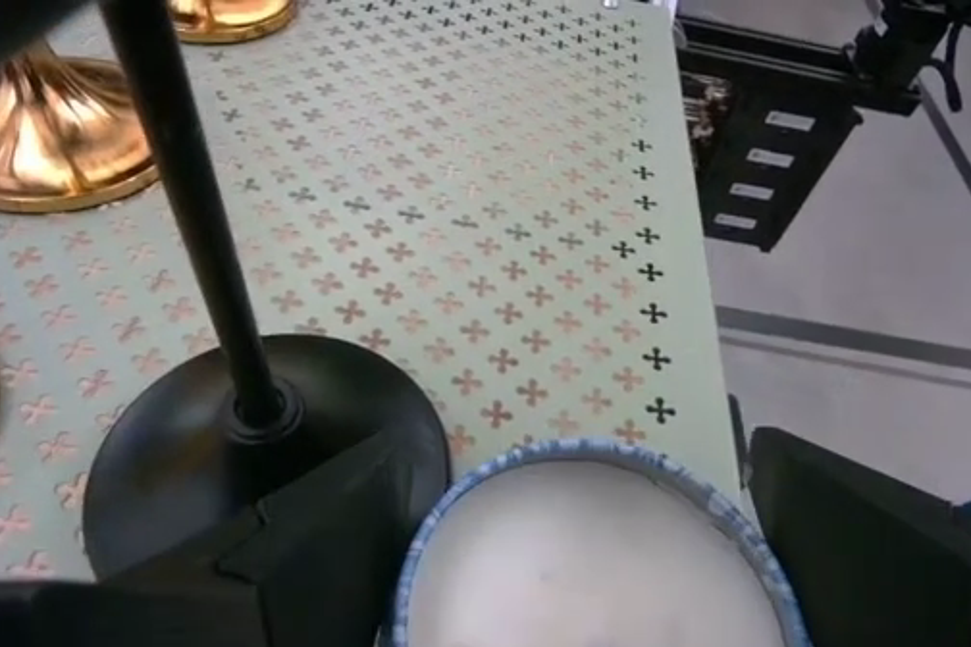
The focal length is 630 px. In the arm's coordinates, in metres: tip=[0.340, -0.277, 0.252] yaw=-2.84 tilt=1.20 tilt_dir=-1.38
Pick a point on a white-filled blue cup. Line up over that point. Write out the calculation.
White-filled blue cup: pixel (594, 576)
Spot straight below the gripper: (586, 460)
Gap right in the image ≈ 0.001 m
Gap up in the image ≈ -0.021 m
Image right, in the arm's axes = (cos(yaw), sin(yaw)) = (cos(-2.84), sin(-2.84)) = (-0.955, -0.297)
Image up, in the arm's axes = (-sin(yaw), cos(yaw)) = (0.297, -0.955)
Move = gap right * image right + gap up * image up = 0.001 * (-0.955, -0.297) + (-0.021) * (0.297, -0.955) = (-0.007, 0.020) m
Goal = tip + move = (0.340, -0.277) + (-0.007, 0.020) = (0.333, -0.257) m
Length of the move = sqrt((-0.007)^2 + 0.020^2) = 0.021 m
Lined up before the move (within 0.02 m)? 0.021 >= 0.02, so no
